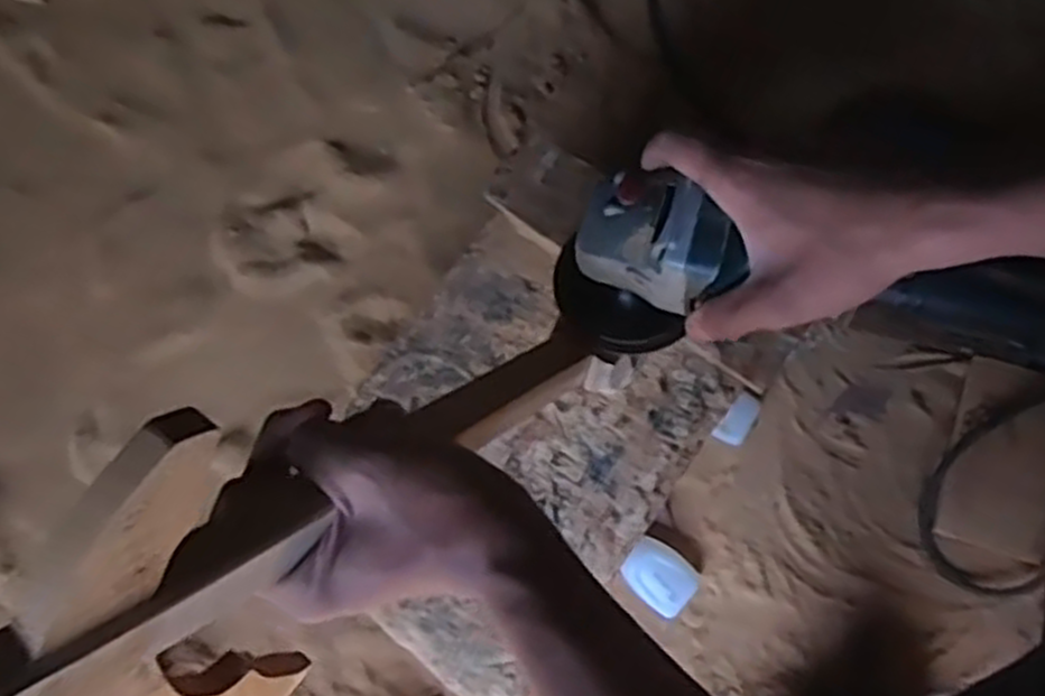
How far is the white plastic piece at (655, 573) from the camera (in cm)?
70.3
